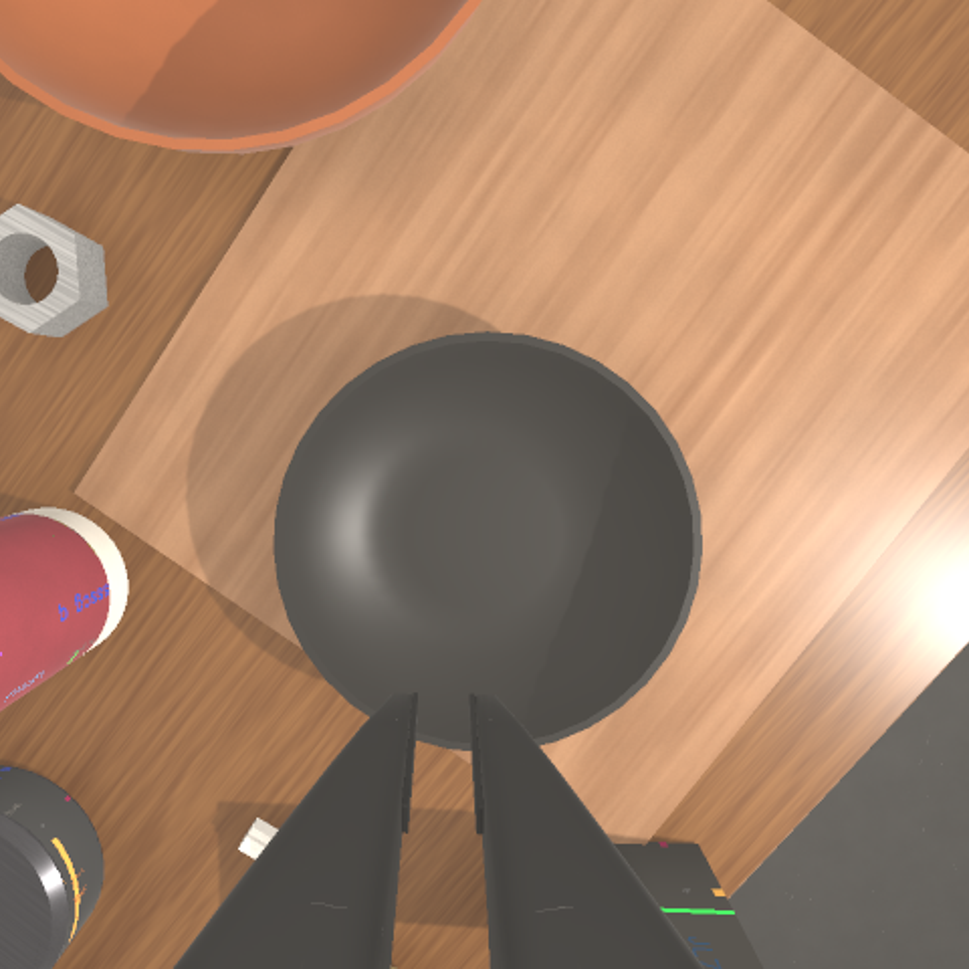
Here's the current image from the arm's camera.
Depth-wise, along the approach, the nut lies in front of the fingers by fourteen centimetres.
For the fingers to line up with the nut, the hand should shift sixteen centimetres left.
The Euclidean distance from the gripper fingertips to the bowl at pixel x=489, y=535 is fourteen centimetres.
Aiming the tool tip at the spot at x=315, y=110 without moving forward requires four centimetres left and fifteen centimetres up.
